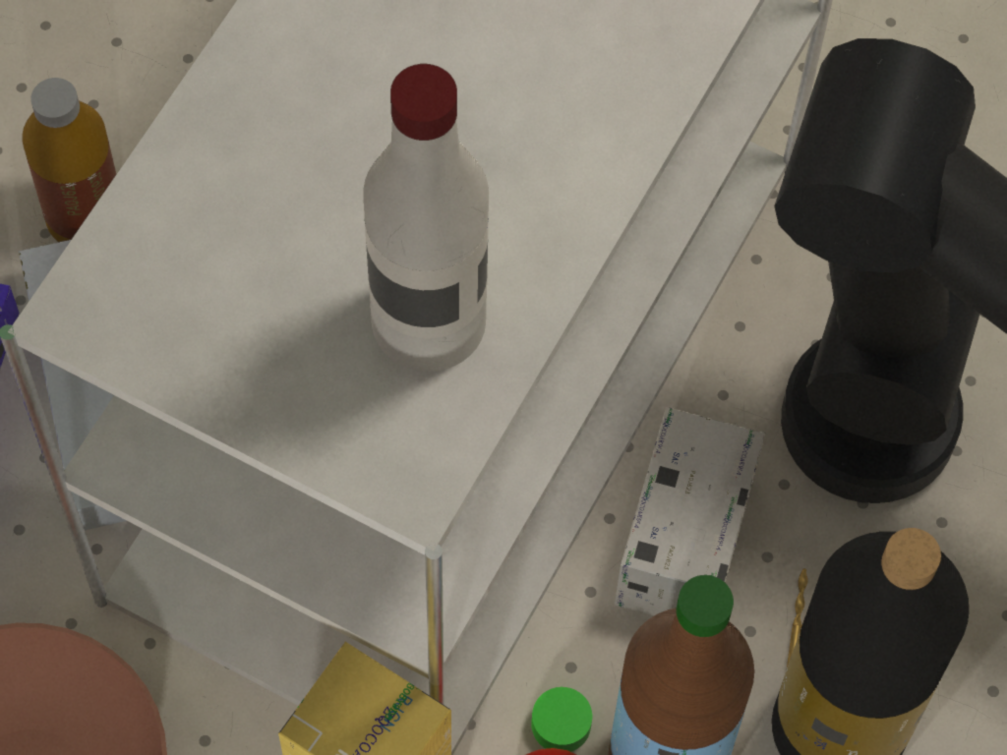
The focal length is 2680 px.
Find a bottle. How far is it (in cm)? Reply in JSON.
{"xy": [684, 678], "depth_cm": 151.5}
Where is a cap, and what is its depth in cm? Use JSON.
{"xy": [562, 719], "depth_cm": 172.0}
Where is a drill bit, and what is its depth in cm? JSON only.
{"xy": [799, 610], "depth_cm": 176.7}
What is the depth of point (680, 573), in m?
1.70
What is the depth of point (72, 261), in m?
1.42
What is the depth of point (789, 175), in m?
1.50
